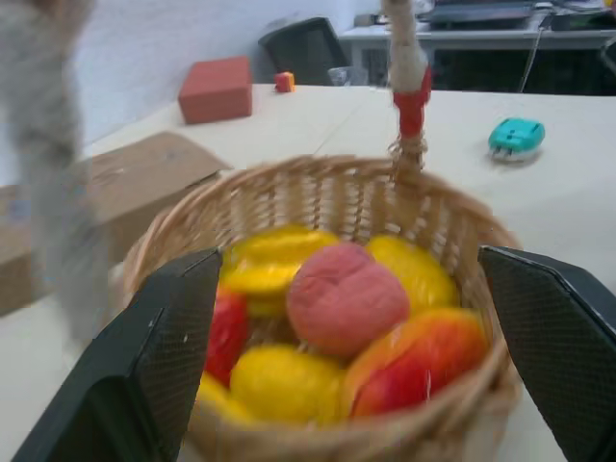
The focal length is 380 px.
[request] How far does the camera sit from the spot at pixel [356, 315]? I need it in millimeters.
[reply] Roughly 194 mm from the viewpoint.
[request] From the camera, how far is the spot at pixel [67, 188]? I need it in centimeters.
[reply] Roughly 9.9 cm from the viewpoint.
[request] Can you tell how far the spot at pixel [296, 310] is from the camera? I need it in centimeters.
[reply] 21.3 cm from the camera.
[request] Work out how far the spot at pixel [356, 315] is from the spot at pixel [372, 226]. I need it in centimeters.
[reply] My estimate is 10.7 cm.
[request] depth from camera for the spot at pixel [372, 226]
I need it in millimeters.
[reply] 287 mm, roughly.
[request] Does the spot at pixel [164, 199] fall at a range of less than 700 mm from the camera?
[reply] yes
